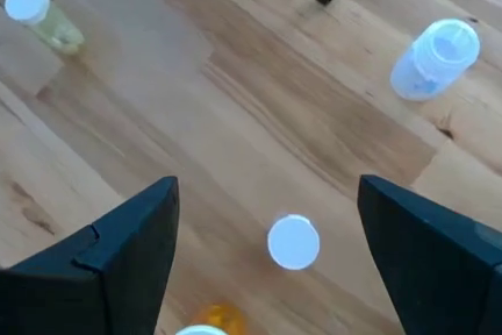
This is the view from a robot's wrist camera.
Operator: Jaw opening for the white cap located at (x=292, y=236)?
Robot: 0.026 m.
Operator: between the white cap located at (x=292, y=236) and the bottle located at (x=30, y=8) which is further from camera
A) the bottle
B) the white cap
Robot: A
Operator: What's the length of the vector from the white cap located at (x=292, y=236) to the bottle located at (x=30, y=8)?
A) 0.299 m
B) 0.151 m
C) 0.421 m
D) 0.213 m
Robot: D
